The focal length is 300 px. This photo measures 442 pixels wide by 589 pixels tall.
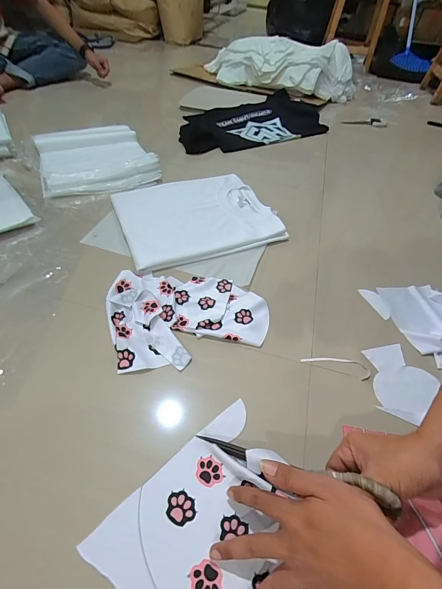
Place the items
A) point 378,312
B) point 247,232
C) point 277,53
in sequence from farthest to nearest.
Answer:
point 277,53 > point 247,232 > point 378,312

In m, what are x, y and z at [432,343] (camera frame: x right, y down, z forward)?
(0.385, 0.089, 0.553)

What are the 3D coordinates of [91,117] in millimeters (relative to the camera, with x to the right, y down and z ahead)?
(-619, -843, 1449)

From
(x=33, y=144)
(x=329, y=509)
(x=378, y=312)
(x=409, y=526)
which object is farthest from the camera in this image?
(x=33, y=144)

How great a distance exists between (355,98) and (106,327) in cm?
167.7

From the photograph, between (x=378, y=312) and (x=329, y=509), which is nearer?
(x=329, y=509)

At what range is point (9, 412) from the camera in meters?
0.440

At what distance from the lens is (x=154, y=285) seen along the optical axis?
59.3 centimetres

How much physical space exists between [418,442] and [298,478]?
141 millimetres

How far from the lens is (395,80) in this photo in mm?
1653

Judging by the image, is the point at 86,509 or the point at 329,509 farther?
the point at 86,509

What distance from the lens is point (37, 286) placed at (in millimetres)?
589

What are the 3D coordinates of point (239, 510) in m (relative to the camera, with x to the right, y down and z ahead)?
(0.023, 0.269, 0.377)

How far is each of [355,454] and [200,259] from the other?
456mm

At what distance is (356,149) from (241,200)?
3.008 ft

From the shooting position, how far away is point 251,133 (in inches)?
45.47

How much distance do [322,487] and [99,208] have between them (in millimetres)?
765

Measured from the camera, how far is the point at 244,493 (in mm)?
358

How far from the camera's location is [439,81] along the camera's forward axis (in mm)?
1666

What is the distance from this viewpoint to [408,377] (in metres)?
0.516

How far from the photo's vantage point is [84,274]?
2.024ft

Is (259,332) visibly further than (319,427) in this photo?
Yes

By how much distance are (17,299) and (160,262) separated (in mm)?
272
